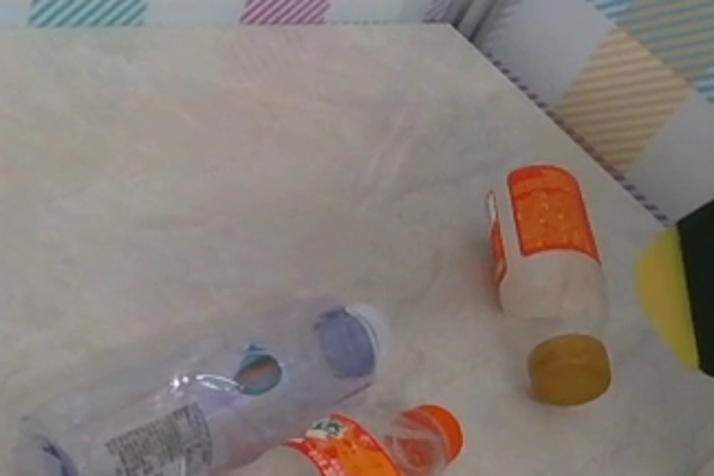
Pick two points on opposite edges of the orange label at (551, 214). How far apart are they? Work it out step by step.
Actual size ~ 4.1 cm
Endpoints: (517, 221), (584, 209)
Size in pixels = sqrt((584 - 517)**2 + (221 - 209)**2) = 68 px
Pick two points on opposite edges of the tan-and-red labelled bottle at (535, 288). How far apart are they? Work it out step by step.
Actual size ~ 5.7 cm
Endpoints: (498, 297), (601, 273)
Size in pixels = sqrt((601 - 498)**2 + (297 - 273)**2) = 106 px
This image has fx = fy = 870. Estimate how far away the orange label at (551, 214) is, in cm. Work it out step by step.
Depth = focal length * actual size / size in pixels = 870 * 4.1 / 68 = 52.5 cm
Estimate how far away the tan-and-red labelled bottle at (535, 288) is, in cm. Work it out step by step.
Depth = focal length * actual size / size in pixels = 870 * 5.7 / 106 = 46.8 cm
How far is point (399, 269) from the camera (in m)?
0.511
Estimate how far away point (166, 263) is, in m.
0.448
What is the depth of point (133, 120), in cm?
52.1
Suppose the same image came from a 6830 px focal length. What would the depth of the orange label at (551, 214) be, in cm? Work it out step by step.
Depth = focal length * actual size / size in pixels = 6830 * 4.1 / 68 = 411.8 cm
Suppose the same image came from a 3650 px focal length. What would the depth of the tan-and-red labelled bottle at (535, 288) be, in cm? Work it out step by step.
Depth = focal length * actual size / size in pixels = 3650 * 5.7 / 106 = 196.3 cm
